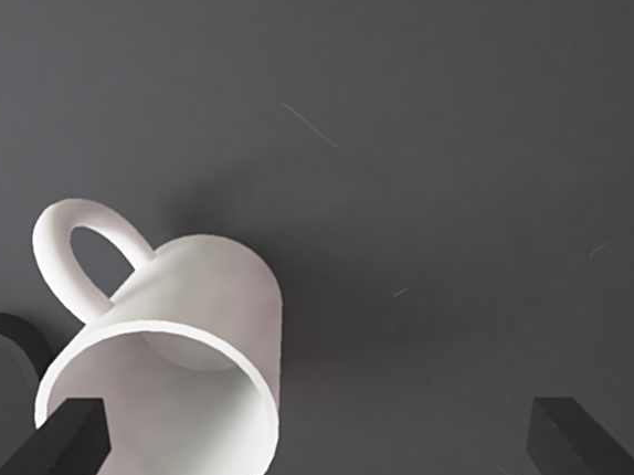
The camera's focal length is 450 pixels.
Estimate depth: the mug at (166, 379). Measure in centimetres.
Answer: 20.6 centimetres
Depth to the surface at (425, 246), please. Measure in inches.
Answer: 8.4 inches
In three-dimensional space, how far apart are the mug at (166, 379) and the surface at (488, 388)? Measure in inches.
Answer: 6.4 inches
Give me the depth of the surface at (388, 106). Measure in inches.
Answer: 7.6 inches
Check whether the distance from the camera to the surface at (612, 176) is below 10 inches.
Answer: Yes
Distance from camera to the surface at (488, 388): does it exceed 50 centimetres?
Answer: No
